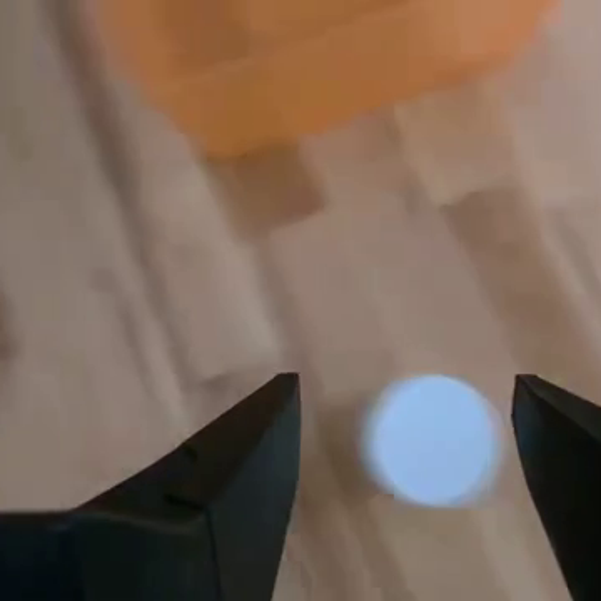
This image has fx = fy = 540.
the round white cap target offset from the gripper tips: 1.0 cm to the right; 3.3 cm down; 3.3 cm forward
